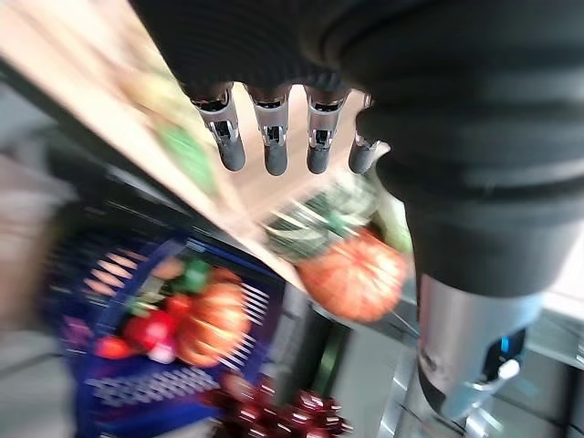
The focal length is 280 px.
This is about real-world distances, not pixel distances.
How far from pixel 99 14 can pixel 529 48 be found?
0.340 m

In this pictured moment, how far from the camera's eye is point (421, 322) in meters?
0.097

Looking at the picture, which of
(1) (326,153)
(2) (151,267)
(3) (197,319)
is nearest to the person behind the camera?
(1) (326,153)

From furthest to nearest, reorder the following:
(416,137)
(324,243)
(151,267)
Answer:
(324,243) → (151,267) → (416,137)

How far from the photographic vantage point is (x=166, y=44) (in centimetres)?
7.1

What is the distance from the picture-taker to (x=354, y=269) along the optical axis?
59.6 cm

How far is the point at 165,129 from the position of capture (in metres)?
0.292

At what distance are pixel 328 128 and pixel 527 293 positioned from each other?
0.101 metres

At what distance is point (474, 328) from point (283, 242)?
0.416 metres

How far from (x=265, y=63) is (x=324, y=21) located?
26 millimetres

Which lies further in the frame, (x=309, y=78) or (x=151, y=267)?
(x=151, y=267)

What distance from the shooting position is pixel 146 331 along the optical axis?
0.570 meters

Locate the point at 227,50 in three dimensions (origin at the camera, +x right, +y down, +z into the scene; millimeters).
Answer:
(-17, -46, 71)

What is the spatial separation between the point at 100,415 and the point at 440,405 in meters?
0.488

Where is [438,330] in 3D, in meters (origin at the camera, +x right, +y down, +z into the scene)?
(0.044, 0.030, 0.090)

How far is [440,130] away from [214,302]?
0.659 m

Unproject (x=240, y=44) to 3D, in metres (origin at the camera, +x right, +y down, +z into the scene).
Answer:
(-0.014, -0.046, 0.069)

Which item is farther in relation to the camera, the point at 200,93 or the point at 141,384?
the point at 141,384

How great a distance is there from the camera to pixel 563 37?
0.040 meters

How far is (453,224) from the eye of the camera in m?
0.064

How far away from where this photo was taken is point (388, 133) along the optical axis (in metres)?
0.061

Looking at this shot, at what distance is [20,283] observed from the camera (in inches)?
23.72

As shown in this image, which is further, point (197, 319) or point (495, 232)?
point (197, 319)
